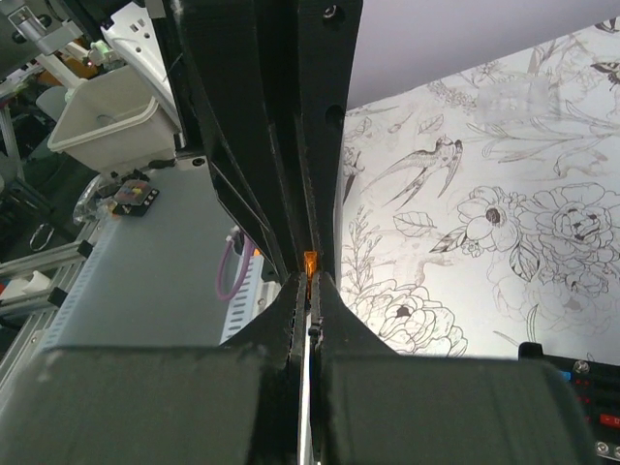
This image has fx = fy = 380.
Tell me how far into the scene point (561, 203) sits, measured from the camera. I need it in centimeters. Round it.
approx. 41 centimeters
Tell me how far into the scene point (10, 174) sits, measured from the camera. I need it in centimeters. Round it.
approx. 254 centimeters
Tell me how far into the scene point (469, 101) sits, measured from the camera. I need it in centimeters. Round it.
approx. 58 centimeters
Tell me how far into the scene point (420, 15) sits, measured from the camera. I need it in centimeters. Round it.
approx. 60 centimeters
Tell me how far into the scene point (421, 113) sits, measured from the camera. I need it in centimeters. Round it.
approx. 61 centimeters
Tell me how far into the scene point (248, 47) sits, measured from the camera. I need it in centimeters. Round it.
approx. 12 centimeters
